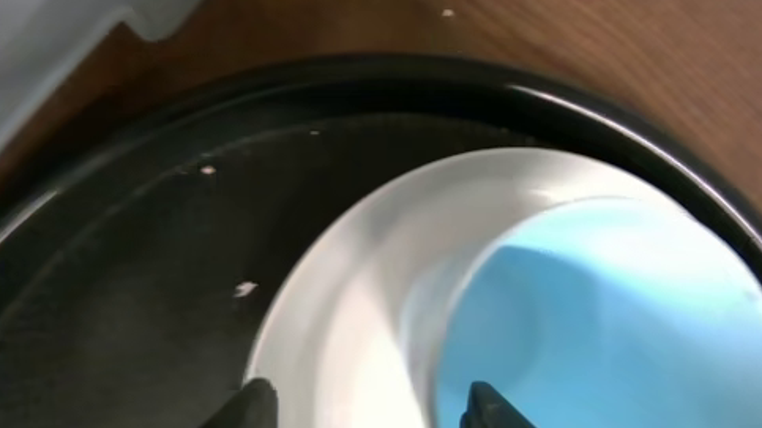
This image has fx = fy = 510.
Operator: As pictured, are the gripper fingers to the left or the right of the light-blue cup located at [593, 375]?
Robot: left
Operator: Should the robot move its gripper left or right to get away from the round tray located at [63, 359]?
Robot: right
